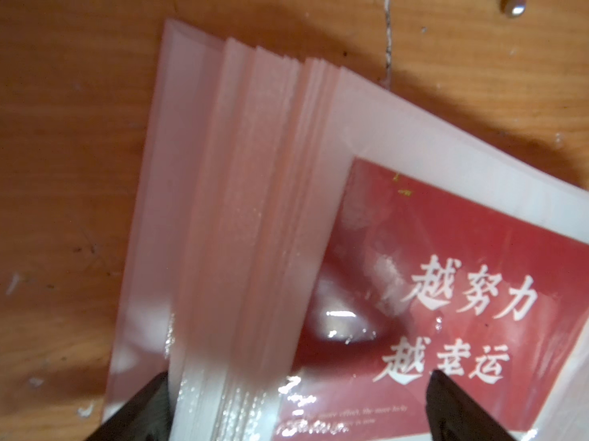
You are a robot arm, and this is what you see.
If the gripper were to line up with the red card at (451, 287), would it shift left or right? right
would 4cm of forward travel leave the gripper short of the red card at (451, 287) no
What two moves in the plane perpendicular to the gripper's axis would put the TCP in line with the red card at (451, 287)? 6.2cm to the right, 2.2cm up
